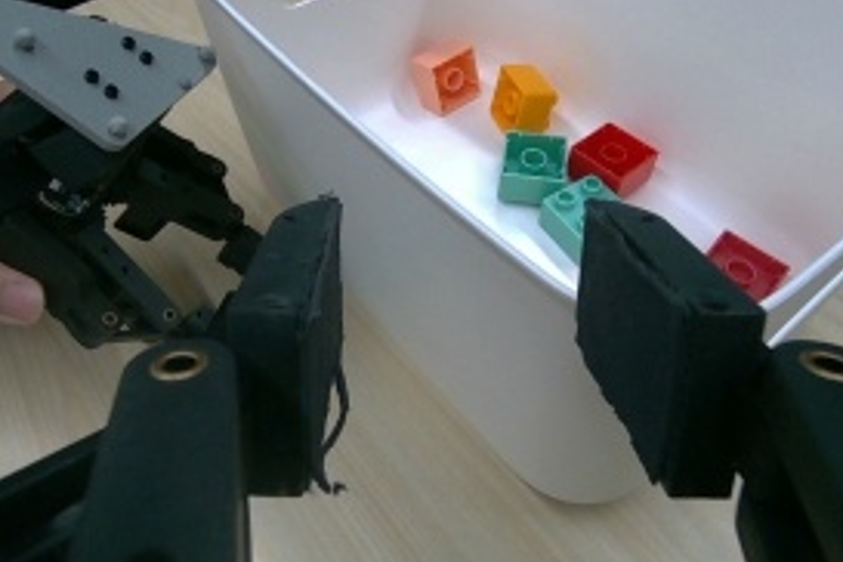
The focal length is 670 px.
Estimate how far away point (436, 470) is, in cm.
26.4
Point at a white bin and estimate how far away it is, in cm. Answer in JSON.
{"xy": [782, 50], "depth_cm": 26.3}
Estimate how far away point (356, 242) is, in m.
0.257
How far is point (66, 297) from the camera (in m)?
0.233
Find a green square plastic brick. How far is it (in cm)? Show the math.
Pixel: (532, 171)
Edge pixels: (530, 201), (539, 134)
Size in the image = √((539 − 530)² + (201 − 134)²) = 68 px
Real size ≈ 3.6 cm
Depth = focal length × real size ÷ size in the image = 670 × 3.6 ÷ 68 = 35.5 cm
